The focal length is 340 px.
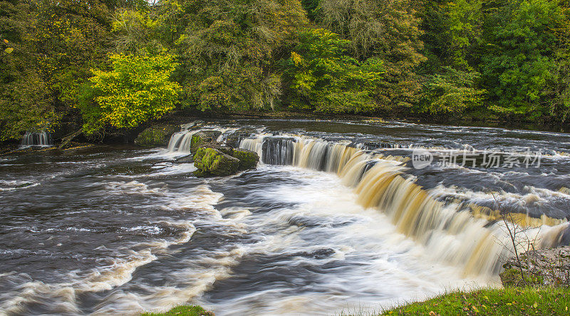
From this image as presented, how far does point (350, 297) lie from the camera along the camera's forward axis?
17.3ft

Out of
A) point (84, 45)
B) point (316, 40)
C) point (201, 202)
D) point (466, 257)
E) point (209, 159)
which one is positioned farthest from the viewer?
point (316, 40)

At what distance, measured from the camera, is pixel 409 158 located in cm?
1106

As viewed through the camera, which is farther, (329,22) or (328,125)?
(329,22)

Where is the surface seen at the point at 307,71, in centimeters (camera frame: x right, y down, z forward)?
(163, -628, 2478)

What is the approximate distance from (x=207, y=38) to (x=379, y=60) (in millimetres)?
11799

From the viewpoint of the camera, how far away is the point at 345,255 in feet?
22.3

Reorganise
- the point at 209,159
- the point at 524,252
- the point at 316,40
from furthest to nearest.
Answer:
the point at 316,40, the point at 209,159, the point at 524,252

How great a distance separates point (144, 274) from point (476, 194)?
6951 mm

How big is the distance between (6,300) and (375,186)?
8.24 meters

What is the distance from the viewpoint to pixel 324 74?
82.4 feet

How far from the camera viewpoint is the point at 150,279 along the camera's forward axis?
5.69 meters

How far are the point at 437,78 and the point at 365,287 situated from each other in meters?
22.6

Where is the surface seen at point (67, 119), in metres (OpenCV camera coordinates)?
(-12.83, -2.27, 20.06)

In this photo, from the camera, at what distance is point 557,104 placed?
22.8 m

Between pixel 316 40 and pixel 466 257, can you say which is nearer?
pixel 466 257

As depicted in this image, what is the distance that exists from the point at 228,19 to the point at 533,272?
20.5m

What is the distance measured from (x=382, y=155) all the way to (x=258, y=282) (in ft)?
24.5

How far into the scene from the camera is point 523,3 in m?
23.7

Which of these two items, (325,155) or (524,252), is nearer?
(524,252)

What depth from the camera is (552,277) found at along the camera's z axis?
13.3 ft

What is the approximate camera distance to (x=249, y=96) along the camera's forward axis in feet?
73.0

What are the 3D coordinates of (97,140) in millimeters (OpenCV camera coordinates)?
(-10920, -1040, 19875)
